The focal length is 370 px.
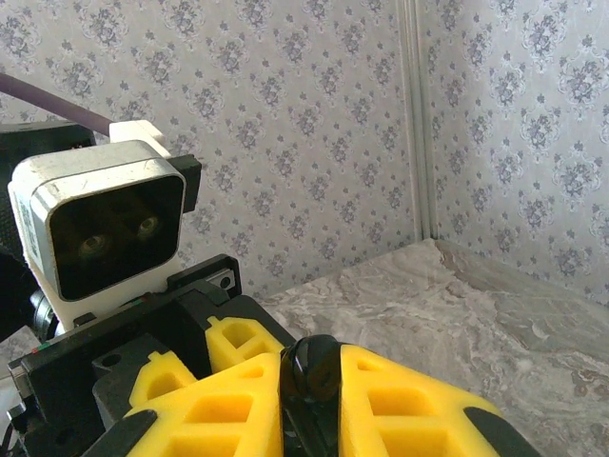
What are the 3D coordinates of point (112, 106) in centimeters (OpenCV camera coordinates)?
(-30.1, -19.1, 57.4)

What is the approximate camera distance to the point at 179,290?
0.509ft

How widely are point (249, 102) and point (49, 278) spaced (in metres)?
0.590

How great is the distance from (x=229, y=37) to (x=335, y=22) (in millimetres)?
198

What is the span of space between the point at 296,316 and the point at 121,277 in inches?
20.07

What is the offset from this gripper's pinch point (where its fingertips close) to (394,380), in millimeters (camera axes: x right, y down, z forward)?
(17, -5, -20)

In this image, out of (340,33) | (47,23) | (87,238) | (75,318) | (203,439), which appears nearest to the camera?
(203,439)

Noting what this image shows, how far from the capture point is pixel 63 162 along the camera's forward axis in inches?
4.08

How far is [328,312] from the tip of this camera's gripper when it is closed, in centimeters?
53.2

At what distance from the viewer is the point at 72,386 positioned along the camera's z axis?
0.414 feet

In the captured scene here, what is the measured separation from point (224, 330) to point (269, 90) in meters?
0.592

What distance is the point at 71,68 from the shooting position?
21.38 inches

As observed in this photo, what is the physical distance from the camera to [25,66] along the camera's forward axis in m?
0.522

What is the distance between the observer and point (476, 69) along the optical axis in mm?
628

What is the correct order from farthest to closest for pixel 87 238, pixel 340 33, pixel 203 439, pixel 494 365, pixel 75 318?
pixel 340 33 > pixel 494 365 > pixel 75 318 > pixel 87 238 > pixel 203 439

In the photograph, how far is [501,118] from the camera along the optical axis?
1.991ft

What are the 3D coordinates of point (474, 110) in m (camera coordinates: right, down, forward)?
(0.299, -0.210, 0.656)

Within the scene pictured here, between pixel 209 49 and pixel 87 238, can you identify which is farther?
pixel 209 49

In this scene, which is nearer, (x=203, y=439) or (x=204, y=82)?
(x=203, y=439)

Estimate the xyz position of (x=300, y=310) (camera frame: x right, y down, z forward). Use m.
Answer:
(-0.009, 0.139, 0.632)

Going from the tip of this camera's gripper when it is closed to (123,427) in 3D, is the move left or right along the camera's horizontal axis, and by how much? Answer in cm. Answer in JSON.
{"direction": "left", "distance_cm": 3.1}

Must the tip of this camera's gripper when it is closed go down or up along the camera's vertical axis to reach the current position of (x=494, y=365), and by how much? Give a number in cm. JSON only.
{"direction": "down", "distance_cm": 12.8}

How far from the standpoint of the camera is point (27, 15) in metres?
0.511

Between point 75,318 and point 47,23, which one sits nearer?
point 75,318

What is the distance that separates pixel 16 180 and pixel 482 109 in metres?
0.688

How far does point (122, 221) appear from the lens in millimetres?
113

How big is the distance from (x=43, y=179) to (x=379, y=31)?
0.740 metres
